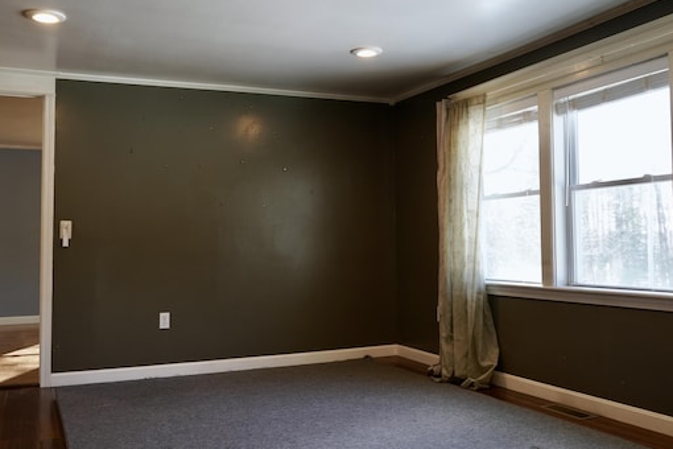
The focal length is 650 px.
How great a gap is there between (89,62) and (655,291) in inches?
146

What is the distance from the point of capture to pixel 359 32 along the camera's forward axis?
3.73 meters

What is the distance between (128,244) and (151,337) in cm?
70

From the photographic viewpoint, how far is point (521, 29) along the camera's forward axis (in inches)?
146

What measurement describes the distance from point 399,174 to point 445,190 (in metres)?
0.93

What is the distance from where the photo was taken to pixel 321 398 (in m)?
4.02

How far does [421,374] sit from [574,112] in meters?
2.13

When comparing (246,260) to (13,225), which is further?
(13,225)

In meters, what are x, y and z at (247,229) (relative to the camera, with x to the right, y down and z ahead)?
(-0.70, 0.04, 5.09)

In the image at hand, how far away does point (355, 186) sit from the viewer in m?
5.47

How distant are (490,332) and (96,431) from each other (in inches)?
98.0

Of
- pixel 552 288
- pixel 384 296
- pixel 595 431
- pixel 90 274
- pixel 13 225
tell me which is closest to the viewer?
pixel 595 431

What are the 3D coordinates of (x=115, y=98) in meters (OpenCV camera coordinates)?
(-1.62, -0.93, 4.73)

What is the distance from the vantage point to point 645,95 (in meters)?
3.36

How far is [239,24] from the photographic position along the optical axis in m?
3.57

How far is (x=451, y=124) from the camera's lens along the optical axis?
179 inches

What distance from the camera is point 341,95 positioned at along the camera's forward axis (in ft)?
17.7

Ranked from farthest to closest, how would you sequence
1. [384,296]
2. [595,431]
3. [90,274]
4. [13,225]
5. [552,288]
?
[13,225] > [384,296] > [90,274] > [552,288] > [595,431]

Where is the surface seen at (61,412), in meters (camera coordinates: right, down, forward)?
(-1.59, 1.09, 3.75)

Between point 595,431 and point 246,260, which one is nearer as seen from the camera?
point 595,431

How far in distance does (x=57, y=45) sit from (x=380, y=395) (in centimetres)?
293

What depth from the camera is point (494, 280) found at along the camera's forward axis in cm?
443

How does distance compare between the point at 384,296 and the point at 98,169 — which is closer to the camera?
the point at 98,169
